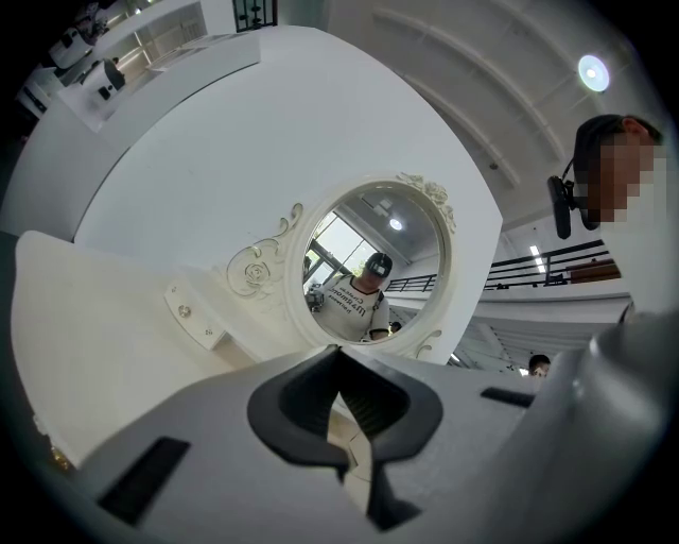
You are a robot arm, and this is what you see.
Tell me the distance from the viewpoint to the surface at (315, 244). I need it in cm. 46.3 cm
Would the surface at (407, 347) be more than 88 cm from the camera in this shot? No
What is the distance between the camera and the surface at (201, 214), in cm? 38.1 cm
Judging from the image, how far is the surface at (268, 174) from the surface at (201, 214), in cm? 24.4 cm
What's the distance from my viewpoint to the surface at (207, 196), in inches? 15.4 in
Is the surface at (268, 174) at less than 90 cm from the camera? Yes
